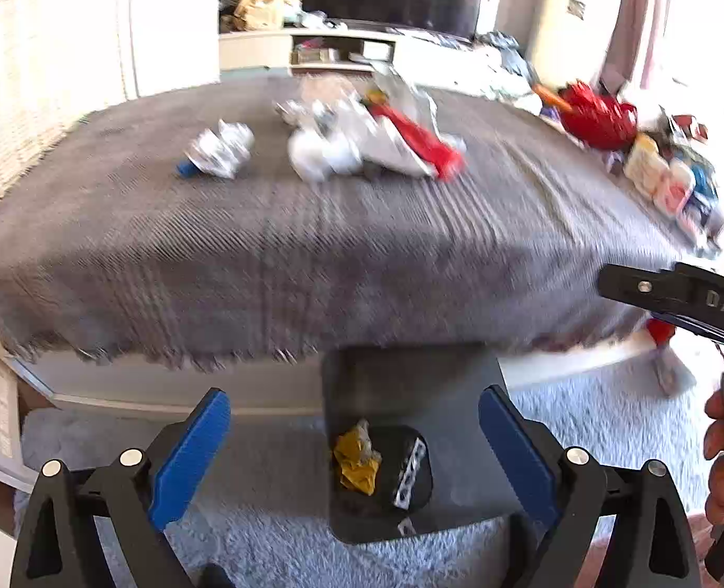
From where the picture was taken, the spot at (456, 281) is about 9.3 in away.
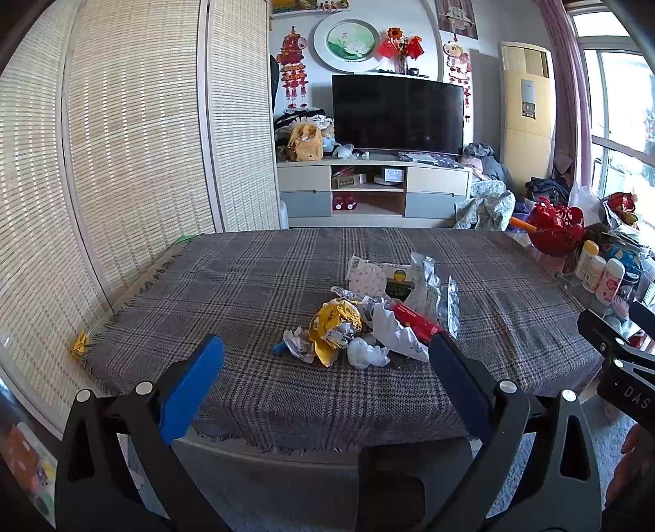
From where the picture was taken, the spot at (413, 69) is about 60.7 in away.
